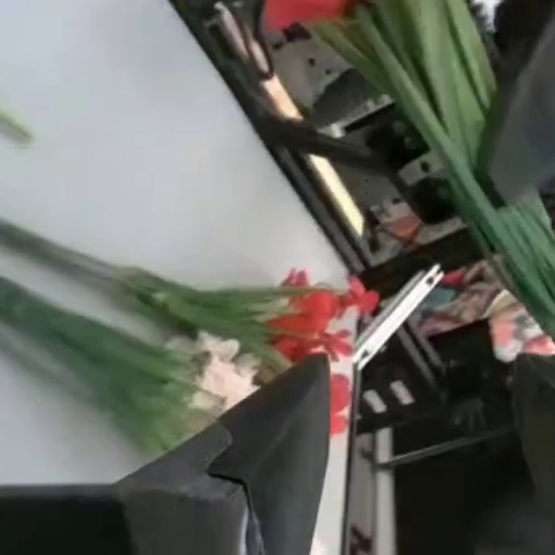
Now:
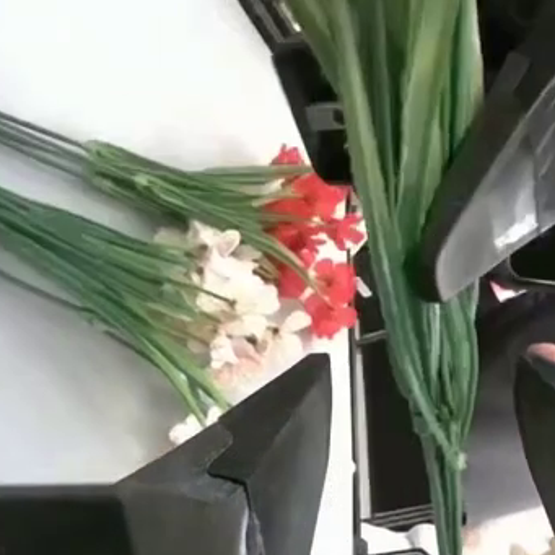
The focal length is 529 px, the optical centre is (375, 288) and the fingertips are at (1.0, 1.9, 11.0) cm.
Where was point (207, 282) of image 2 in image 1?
[205, 382]
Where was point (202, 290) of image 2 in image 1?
[199, 388]
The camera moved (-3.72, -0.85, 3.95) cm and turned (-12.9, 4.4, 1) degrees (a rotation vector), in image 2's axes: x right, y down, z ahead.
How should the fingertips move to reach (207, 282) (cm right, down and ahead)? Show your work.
Match in image 1: (205, 382)
Lens distortion: small
Corrected for the turn = (205, 382) rotated by (12.9, -4.4, -1) degrees = (162, 266)
Shift in x = 162 - 207 = -45 px
Pixels from centre = 162 - 375 = -213 px
Depth = (focal length · move right - pixels from centre · move ahead) / shift = (529 · (-3.72) - (-213) · 3.95) / (-45) = (-1967.88 - (-841.35)) / (-45) = -1126.53 / (-45) = 25.0 cm
Right of the camera = (x - centre x) · depth / focal length = (207 - 375) · 25.0 / 529 = -7.9 cm
Down from the camera = (y - centre y) · depth / focal length = (282 - 288) · 25.0 / 529 = -0.3 cm
Offset = (right, down, depth) - fingertips = (-7.9, -0.3, 25.0) - (1.0, 1.9, 11.0) = (-8.9, -2.2, 14.0) cm
Would closing now pinch that exact spot? no
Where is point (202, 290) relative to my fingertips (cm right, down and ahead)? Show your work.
Match in image 1: (199, 388)
Lens distortion: small
Corrected for the turn = (199, 388) rotated by (12.9, -4.4, -1) degrees = (157, 272)
Shift in x = 157 - 202 = -45 px
Pixels from centre = 157 - 375 = -218 px
Depth = (focal length · move right - pixels from centre · move ahead) / shift = (529 · (-3.72) - (-218) · 3.95) / (-45) = (-1967.88 - (-861.1)) / (-45) = -1106.78 / (-45) = 24.6 cm
Right of the camera = (x - centre x) · depth / focal length = (202 - 375) · 24.6 / 529 = -8.0 cm
Down from the camera = (y - centre y) · depth / focal length = (290 - 288) · 24.6 / 529 = 0.1 cm
Offset = (right, down, depth) - fingertips = (-8.0, 0.1, 24.6) - (1.0, 1.9, 11.0) = (-9.0, -1.8, 13.6) cm
Would closing now pinch that exact spot? no
